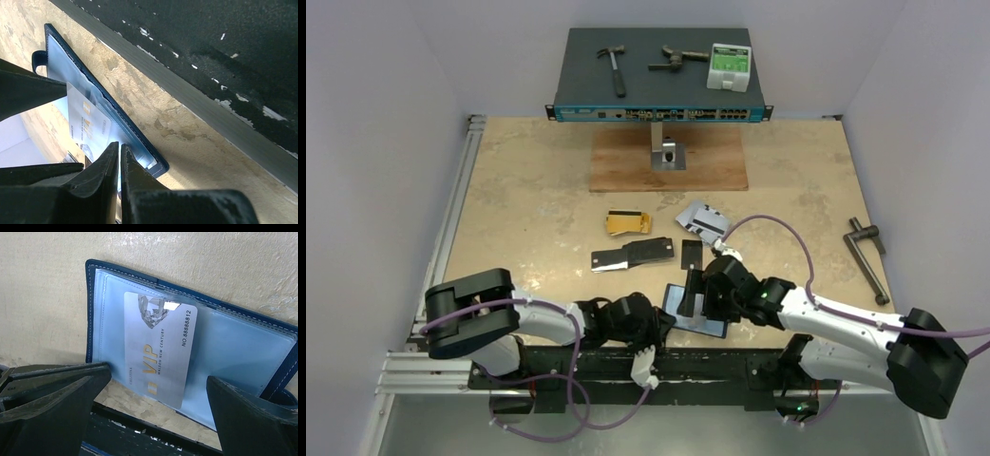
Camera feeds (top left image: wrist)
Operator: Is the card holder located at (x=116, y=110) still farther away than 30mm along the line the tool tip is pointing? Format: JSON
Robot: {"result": false}
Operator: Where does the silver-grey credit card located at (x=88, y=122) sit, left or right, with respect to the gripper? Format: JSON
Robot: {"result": "left"}
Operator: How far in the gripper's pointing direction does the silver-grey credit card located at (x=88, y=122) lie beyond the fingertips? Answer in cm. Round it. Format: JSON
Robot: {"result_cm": 3}
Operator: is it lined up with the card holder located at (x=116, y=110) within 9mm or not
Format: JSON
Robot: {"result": false}
